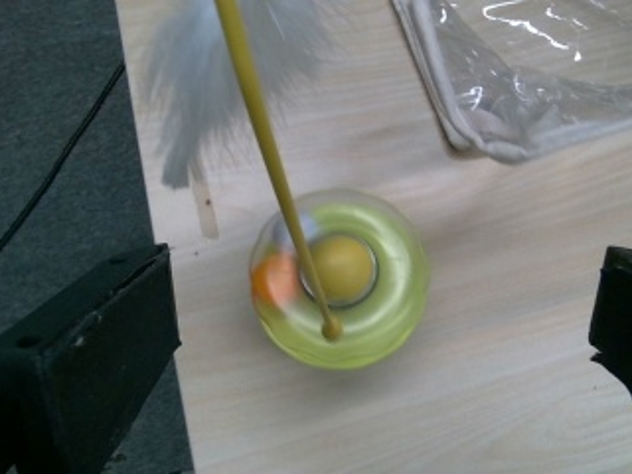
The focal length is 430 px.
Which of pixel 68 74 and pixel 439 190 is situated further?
pixel 68 74

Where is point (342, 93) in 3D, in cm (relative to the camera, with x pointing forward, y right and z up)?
(28.7, 1.8, 9.6)

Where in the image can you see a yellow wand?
[265, 149]

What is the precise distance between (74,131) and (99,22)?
11.04 inches

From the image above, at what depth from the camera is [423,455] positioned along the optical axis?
9.31 inches

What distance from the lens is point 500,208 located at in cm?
27.2

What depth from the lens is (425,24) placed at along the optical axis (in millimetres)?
154

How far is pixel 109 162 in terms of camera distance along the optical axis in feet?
3.090

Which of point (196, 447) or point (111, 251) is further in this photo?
point (111, 251)

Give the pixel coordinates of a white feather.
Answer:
(212, 68)

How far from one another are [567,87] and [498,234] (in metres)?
0.125

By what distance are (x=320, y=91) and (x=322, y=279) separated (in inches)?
5.60

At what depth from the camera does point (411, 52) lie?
0.296 m

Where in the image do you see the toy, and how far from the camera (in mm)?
[340,283], 208 mm

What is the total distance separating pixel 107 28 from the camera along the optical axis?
1.024 m

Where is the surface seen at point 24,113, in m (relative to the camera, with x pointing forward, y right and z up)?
(0.965, -0.629, 0.268)

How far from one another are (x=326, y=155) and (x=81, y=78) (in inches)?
37.00

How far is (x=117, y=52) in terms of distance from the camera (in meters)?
1.010

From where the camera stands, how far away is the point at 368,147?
27.9 centimetres
